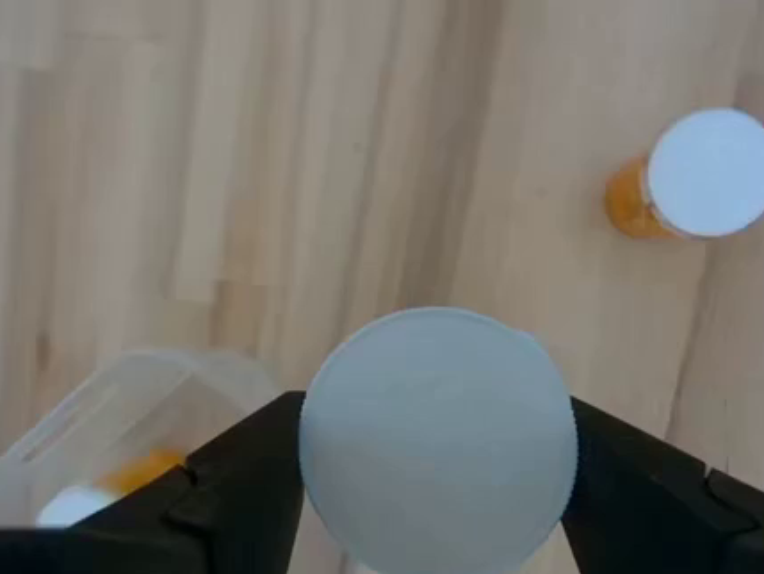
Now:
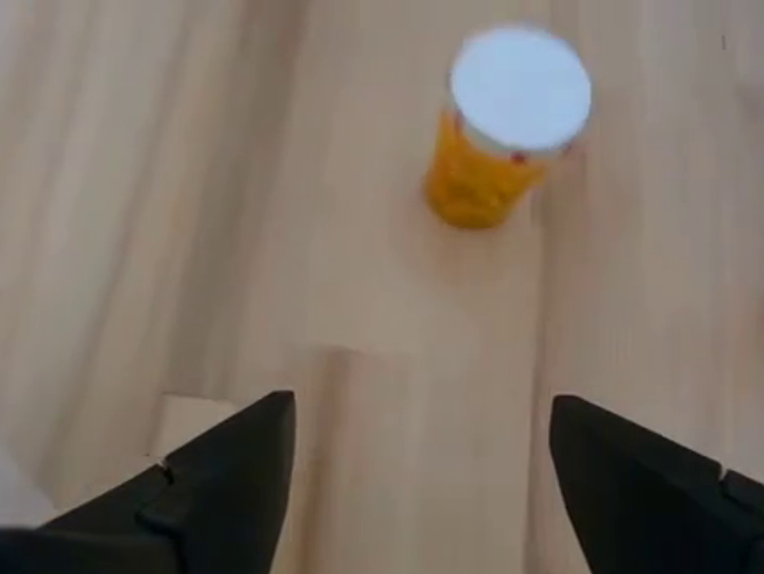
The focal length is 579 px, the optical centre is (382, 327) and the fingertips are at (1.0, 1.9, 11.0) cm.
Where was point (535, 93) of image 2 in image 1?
[726, 179]
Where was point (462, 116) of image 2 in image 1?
[654, 206]
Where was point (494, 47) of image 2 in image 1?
[696, 129]
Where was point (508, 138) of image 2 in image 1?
[693, 229]
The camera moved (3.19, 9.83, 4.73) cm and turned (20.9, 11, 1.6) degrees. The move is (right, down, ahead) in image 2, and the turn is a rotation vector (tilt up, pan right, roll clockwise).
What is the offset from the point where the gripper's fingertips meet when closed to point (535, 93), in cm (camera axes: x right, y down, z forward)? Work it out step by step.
Same point in image 1: (726, 179)
Lens distortion: small
Corrected for the turn = (726, 179) rotated by (-20.9, -11, -1.6) degrees = (581, 390)
Parallax in y = 390 - 93 = 297 px
Pixels from centre = 390 - 327 = 63 px
Depth = (focal length * move down - pixels from centre * move ahead) / parallax = (579 * 9.83 - 63 * 4.73) / 297 = (5691.57 - 297.99) / 297 = 5393.58 / 297 = 18.2 cm
Right of the camera = (x - centre x) * depth / focal length = (535 - 382) * 18.2 / 579 = 4.8 cm
Down from the camera = (y - centre y) * depth / focal length = (93 - 327) * 18.2 / 579 = -7.4 cm
From the fingertips = (right, down, depth) - fingertips = (4.8, -7.4, 18.2) - (1.0, 1.9, 11.0) = (3.8, -9.3, 7.2) cm
Is that point where the fingertips would close? no
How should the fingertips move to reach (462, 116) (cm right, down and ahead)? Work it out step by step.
Same point in image 1: (654, 206)
Lens distortion: small
Corrected for the turn = (654, 206) rotated by (-20.9, -11, -1.6) degrees = (525, 416)
Parallax in y = 416 - 116 = 300 px
Pixels from centre = 416 - 327 = 89 px
Depth = (focal length * move down - pixels from centre * move ahead) / parallax = (579 * 9.83 - 89 * 4.73) / 300 = (5691.57 - 420.97) / 300 = 5270.6 / 300 = 17.6 cm
Right of the camera = (x - centre x) * depth / focal length = (462 - 382) * 17.6 / 579 = 2.4 cm
Down from the camera = (y - centre y) * depth / focal length = (116 - 327) * 17.6 / 579 = -6.4 cm
From the fingertips = (right, down, depth) - fingertips = (2.4, -6.4, 17.6) - (1.0, 1.9, 11.0) = (1.4, -8.3, 6.6) cm
Is that point where the fingertips would close? no
